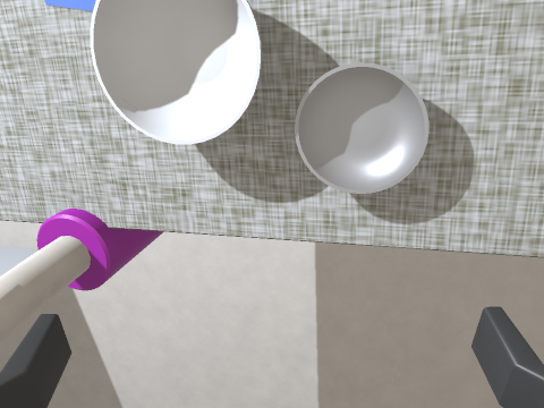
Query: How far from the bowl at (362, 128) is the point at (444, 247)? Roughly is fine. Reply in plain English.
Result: About 13 cm apart.
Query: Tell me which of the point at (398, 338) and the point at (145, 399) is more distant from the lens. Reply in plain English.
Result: The point at (145, 399), by depth.
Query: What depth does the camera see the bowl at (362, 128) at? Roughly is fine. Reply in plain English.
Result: Approximately 38 cm.
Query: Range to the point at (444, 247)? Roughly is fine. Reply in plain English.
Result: Somewhere near 40 cm.
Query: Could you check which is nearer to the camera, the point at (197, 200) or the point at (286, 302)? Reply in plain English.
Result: the point at (197, 200)
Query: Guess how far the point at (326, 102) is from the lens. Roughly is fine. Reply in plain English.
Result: Around 38 cm.
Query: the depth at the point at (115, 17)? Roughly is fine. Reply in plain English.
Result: 37 cm from the camera.
